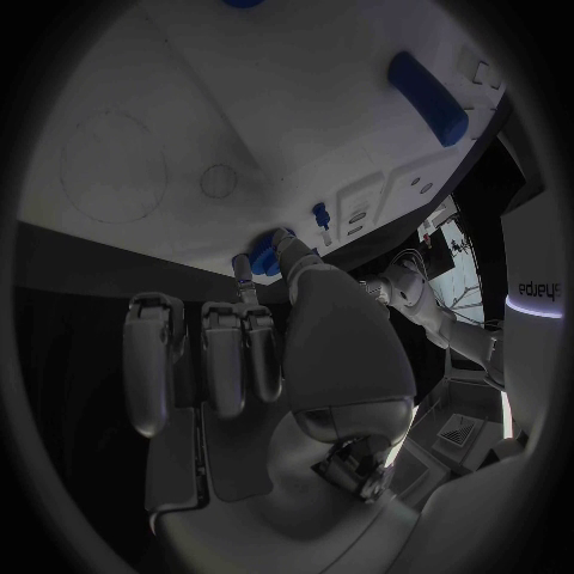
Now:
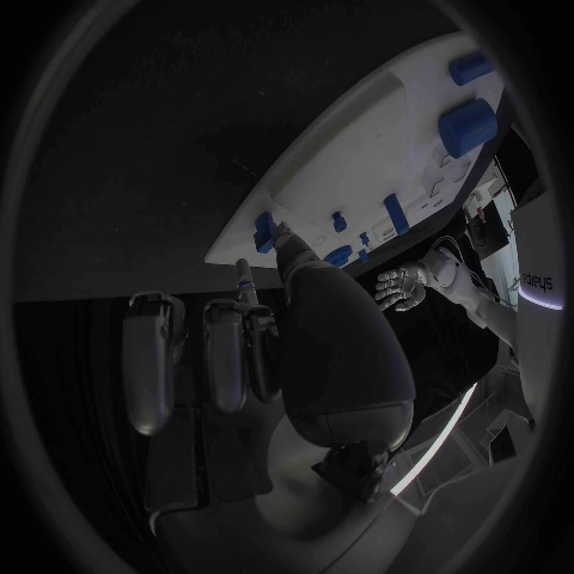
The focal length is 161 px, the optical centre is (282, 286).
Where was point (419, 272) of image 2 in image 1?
[381, 287]
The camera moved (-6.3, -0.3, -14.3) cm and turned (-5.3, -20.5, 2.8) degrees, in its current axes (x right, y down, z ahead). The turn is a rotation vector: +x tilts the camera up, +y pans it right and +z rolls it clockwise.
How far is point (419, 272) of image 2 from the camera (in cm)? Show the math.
Match in image 1: (381, 287)
Lens distortion: too large to triangulate
Depth ≈ 37.0 cm
